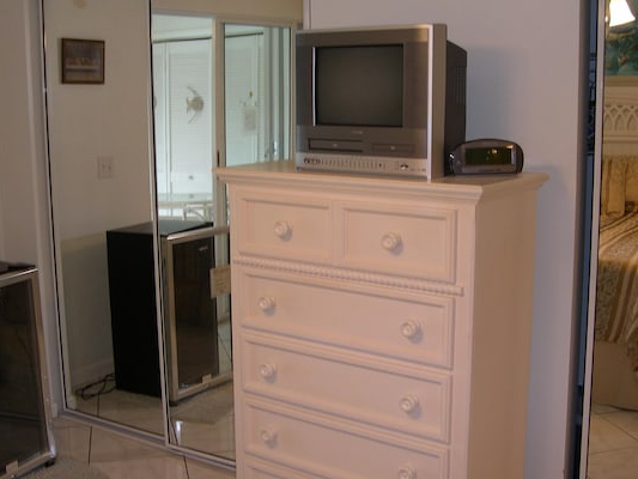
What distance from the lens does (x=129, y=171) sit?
3454 mm

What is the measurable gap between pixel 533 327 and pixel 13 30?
2.54 m

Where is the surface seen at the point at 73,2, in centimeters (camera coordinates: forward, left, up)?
(348, 104, 100)

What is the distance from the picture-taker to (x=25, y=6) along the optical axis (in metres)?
3.53

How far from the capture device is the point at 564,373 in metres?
2.51

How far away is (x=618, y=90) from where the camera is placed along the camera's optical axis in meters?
2.34

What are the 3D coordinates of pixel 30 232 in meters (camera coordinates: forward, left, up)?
(3.69, 1.30, 0.03)

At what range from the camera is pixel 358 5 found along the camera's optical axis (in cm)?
268

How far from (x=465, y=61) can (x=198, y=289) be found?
5.09 feet

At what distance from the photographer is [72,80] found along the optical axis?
355 centimetres

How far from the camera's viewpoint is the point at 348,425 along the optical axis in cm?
229

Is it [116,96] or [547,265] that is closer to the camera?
[547,265]

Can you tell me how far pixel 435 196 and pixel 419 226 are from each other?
3.7 inches

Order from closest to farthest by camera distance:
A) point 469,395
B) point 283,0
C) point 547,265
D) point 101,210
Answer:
point 469,395, point 547,265, point 283,0, point 101,210

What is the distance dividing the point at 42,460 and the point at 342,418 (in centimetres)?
160

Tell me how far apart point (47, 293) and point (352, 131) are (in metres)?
2.08

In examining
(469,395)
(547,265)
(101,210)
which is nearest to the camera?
(469,395)

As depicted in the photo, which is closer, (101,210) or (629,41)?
(629,41)

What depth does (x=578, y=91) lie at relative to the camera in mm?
2361

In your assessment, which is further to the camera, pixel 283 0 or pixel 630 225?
pixel 283 0

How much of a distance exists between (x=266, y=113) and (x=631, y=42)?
1295mm

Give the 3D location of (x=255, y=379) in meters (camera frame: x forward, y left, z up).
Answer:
(2.46, 0.19, -0.42)

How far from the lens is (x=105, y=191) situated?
140 inches
